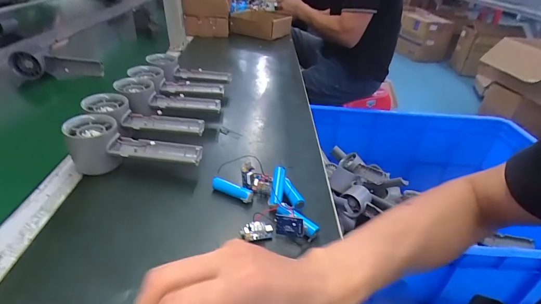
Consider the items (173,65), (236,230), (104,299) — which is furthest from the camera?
(173,65)

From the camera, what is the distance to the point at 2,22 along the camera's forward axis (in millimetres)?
815

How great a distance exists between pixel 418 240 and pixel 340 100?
1.104 metres

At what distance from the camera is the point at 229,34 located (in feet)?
3.208

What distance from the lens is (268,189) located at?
1.239ft

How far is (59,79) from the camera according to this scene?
0.653 metres

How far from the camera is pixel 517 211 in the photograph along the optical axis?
0.971 feet

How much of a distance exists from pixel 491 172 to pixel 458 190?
1.64 inches

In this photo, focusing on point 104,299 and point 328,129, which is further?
point 328,129

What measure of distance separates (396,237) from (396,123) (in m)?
0.658

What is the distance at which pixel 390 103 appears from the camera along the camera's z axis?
144.3cm

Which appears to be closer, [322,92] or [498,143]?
[498,143]

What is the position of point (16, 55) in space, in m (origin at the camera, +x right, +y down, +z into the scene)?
(-0.475, -0.180, 0.591)

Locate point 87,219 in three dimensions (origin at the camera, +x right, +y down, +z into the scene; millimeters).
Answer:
(-192, 71, 333)

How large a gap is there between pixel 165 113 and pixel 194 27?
0.588 m

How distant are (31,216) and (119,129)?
0.487ft

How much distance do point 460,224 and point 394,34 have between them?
3.464ft

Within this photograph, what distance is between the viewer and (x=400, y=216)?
0.301 meters

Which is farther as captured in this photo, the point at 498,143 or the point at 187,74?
the point at 498,143

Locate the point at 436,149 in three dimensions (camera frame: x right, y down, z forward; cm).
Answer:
(48.7, -0.8, 93.0)

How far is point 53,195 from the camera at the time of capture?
352 mm

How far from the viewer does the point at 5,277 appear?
0.272m

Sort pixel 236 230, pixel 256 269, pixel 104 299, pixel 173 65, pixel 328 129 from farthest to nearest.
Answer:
pixel 328 129 > pixel 173 65 > pixel 236 230 > pixel 104 299 > pixel 256 269
